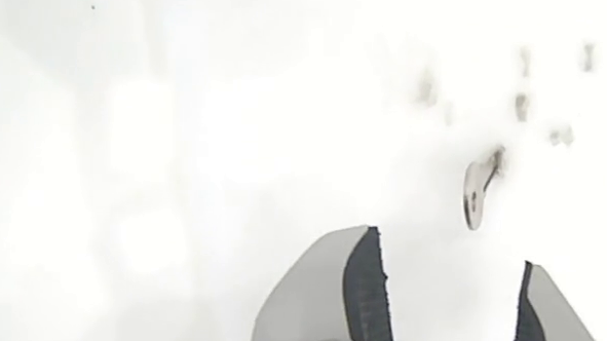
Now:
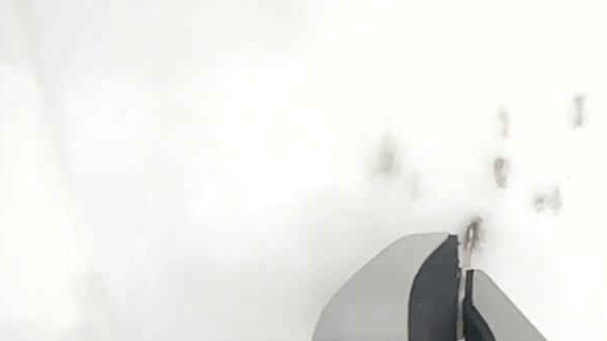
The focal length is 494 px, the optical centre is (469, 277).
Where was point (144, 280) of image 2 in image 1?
[217, 185]
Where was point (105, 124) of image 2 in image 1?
[195, 44]
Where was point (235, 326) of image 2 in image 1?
[291, 232]
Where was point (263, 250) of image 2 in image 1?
[318, 163]
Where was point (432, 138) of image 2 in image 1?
[464, 72]
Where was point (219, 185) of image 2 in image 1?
[285, 103]
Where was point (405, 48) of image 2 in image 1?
out of view
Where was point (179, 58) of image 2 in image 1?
out of view
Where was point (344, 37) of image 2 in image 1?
out of view
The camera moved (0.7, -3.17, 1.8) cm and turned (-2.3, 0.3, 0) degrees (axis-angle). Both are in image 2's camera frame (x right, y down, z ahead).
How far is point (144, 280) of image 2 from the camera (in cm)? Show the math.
In image 1: (217, 185)
Lens distortion: too large to triangulate
Depth ≈ 11.5 cm
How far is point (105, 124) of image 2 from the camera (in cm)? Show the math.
In image 1: (195, 44)
Lens distortion: too large to triangulate
Depth ≈ 10.2 cm
